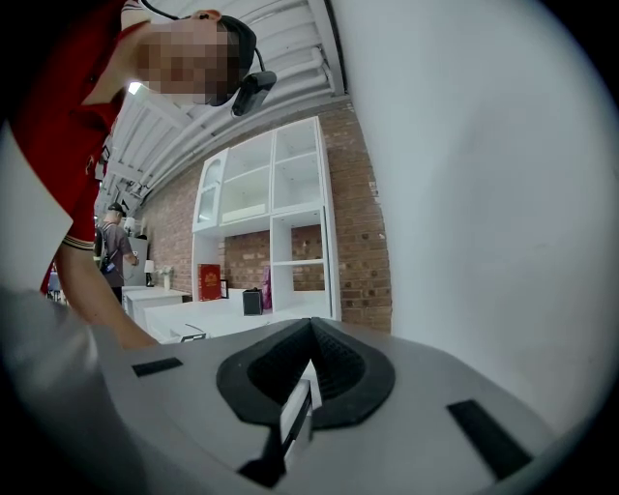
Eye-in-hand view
[request] closer to camera: pixel (410, 276) or pixel (222, 140)?
[reply] pixel (410, 276)
[request] Any small black box in view? True or false?
[reply] true
[request] Locate a brick wall and estimate the distance from the camera (m).
[reply] (362, 242), 0.916 m
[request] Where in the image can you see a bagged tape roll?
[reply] not in frame
[request] Figure out whether pixel (298, 259) or pixel (294, 206) is nearer the camera.
[reply] pixel (294, 206)
[request] Locate a red box and estimate the distance from the camera (m).
[reply] (210, 283), 0.988 m
